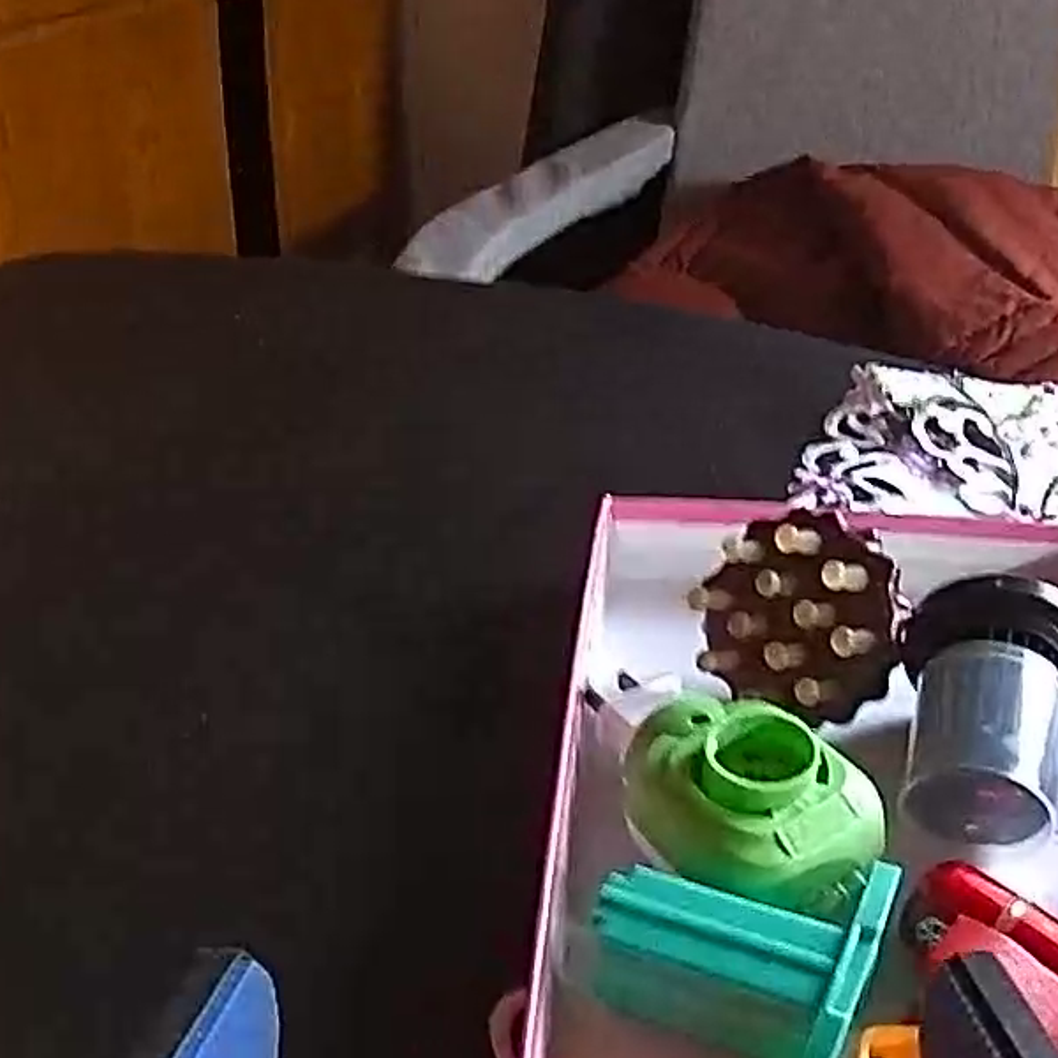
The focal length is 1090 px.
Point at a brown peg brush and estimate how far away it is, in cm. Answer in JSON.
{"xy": [797, 609], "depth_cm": 29.1}
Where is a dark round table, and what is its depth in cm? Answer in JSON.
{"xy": [57, 582], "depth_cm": 38.3}
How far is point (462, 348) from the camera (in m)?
0.536
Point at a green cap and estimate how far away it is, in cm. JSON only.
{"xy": [753, 787], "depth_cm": 24.3}
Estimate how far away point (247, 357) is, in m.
0.533
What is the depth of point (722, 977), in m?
0.214
